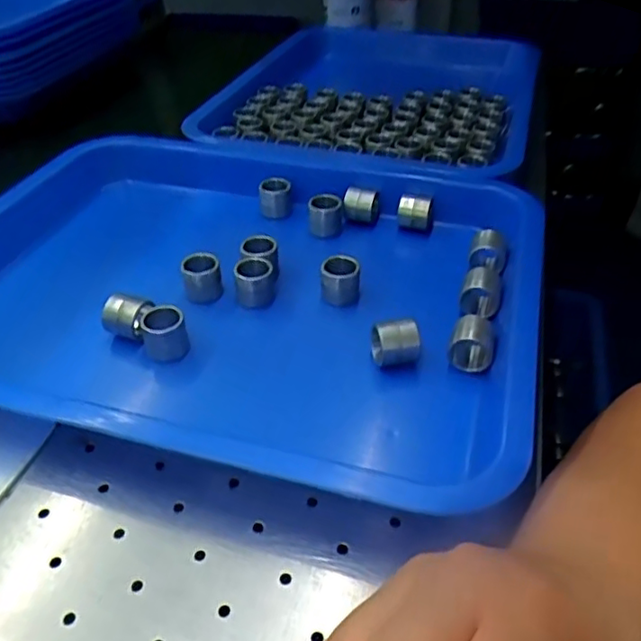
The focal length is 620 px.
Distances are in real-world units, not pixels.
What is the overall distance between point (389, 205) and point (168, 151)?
19.0cm

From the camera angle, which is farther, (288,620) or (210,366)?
(210,366)

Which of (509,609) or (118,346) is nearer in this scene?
(509,609)

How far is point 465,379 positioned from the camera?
1.161 ft

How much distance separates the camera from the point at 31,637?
9.78 inches

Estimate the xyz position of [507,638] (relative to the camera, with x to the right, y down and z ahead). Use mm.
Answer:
(46, 79, 155)

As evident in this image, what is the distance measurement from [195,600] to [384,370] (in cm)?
15.9

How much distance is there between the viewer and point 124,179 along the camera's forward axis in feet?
1.749

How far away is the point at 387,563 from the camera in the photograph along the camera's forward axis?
0.271 m

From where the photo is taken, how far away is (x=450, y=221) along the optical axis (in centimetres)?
48.1

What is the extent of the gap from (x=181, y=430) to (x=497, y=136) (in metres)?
0.419

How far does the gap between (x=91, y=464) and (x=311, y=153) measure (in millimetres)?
311

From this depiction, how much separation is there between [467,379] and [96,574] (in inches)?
8.37

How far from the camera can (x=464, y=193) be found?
18.77 inches

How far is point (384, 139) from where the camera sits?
0.571 m

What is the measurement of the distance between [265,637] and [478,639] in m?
0.119

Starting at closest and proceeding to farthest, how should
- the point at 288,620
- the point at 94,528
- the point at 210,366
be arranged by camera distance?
1. the point at 288,620
2. the point at 94,528
3. the point at 210,366

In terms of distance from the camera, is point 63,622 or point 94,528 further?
point 94,528

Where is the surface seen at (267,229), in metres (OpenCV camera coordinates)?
(-0.041, -0.072, 0.489)

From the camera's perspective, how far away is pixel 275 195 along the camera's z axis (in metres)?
0.493

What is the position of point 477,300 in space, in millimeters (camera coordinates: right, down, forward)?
(98, -13, 389)

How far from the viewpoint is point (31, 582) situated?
26.6 cm

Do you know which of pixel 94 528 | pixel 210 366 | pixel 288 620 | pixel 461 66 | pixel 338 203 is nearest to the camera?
pixel 288 620
